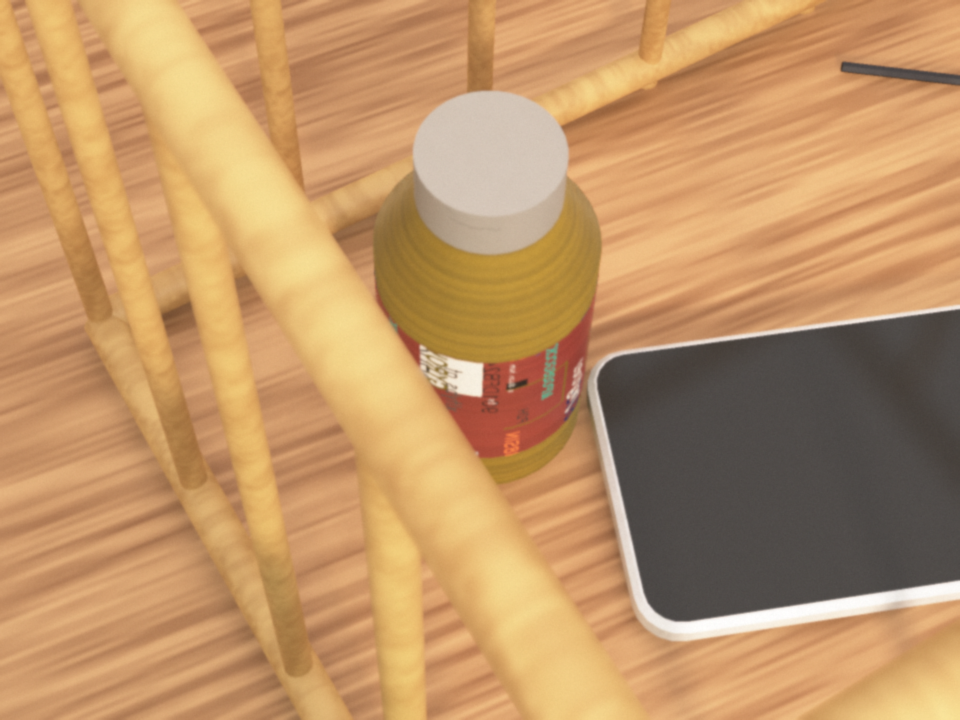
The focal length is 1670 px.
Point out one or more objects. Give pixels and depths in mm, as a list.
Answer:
- bottle (493, 275): 329 mm

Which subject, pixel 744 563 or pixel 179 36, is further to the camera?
pixel 744 563

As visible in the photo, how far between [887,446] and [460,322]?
11.9 cm

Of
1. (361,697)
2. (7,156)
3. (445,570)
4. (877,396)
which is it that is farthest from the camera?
(7,156)

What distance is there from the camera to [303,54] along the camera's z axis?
1.510 feet

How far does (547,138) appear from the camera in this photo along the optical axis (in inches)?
12.75

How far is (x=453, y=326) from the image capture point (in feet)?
1.103

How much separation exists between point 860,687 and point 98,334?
28.7 centimetres

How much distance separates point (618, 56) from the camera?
0.462m

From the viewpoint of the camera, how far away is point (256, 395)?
0.256 m

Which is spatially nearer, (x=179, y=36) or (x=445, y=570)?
(x=445, y=570)

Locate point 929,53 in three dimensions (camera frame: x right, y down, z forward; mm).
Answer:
(125, -85, 464)

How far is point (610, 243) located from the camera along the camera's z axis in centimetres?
43.1

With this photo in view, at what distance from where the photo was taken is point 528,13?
469mm

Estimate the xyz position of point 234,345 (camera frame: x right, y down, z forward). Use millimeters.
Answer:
(-35, -2, 239)

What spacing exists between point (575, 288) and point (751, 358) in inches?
3.22

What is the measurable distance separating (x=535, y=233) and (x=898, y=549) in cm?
12.2

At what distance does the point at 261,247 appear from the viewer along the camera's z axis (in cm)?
16.9
